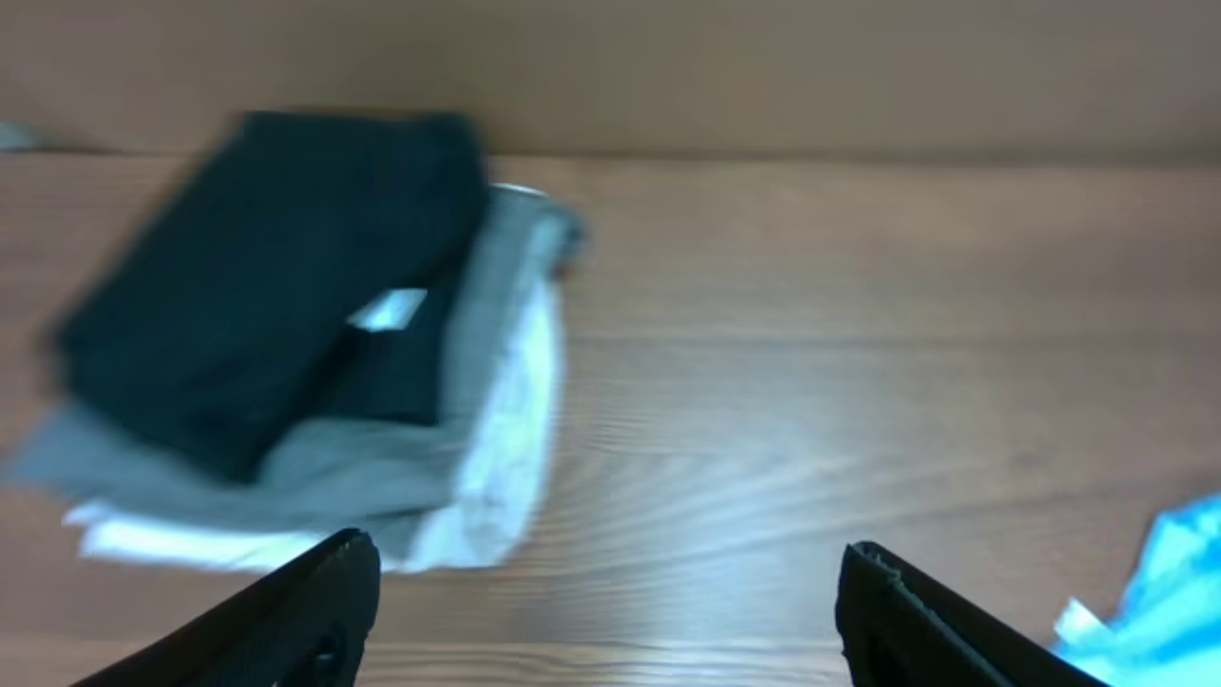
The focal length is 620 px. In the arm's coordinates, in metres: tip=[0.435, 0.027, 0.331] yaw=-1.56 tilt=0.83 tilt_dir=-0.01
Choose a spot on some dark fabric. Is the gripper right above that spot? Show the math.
Dark fabric: at (325, 216)
Where the gripper would land: (599, 582)
Error right in the image ≈ -0.151 m
Error up in the image ≈ 0.182 m
Image right, in the arm's axes = (cos(yaw), sin(yaw)) = (cos(-1.56), sin(-1.56)) = (0.011, -1.000)
Image up, in the arm's axes = (-sin(yaw), cos(yaw)) = (1.000, 0.011)
Move = error right * image right + error up * image up = -0.151 * (0.011, -1.000) + 0.182 * (1.000, 0.011) = (0.180, 0.153) m
Target = tip + move = (0.435, 0.027) + (0.180, 0.153) = (0.615, 0.180) m
Length of the move = sqrt(0.180^2 + 0.153^2) = 0.236 m
Lined up (within 0.02 m)? 0.236 >= 0.02, so no
